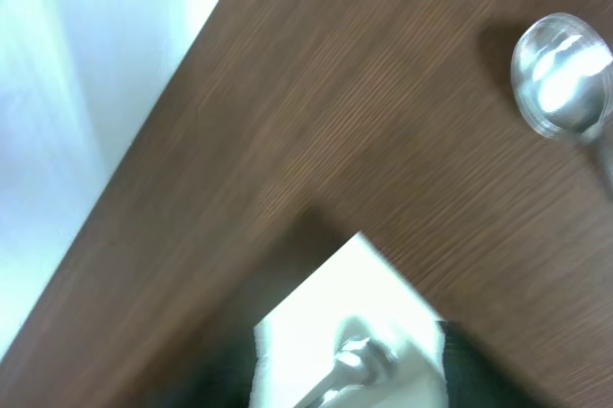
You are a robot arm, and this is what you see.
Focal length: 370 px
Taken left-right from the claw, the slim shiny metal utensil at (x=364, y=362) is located 1.4 centimeters right.
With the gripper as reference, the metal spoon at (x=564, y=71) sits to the right.
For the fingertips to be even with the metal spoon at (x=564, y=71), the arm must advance 13.1 centimeters.
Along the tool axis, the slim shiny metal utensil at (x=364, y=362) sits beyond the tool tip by 12.1 centimeters.
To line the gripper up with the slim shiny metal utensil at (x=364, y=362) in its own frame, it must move 14.4 centimeters down.
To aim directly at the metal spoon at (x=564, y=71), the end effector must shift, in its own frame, up.
